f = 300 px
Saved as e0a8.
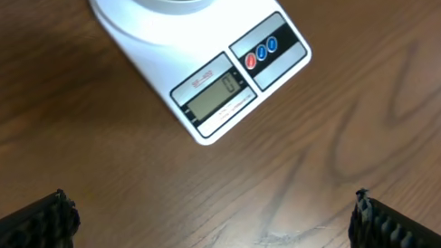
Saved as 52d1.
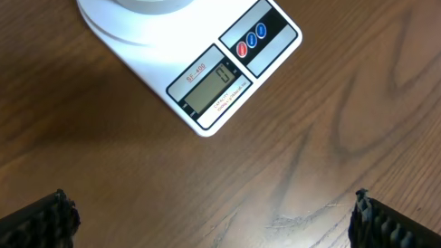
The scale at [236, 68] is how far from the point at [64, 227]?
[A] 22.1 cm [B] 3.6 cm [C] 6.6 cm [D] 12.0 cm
A

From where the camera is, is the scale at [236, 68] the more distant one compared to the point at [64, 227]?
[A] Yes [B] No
A

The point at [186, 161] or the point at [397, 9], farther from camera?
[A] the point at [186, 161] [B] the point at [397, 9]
B

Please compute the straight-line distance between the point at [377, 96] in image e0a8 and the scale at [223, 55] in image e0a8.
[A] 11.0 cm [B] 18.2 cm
B

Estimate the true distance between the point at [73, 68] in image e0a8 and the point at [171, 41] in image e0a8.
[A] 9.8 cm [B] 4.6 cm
A

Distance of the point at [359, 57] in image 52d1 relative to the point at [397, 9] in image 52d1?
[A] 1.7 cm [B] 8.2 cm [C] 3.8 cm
B

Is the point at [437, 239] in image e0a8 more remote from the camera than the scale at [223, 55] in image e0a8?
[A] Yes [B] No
B

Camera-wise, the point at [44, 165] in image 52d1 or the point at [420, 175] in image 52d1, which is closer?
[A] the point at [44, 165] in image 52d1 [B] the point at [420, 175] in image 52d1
A

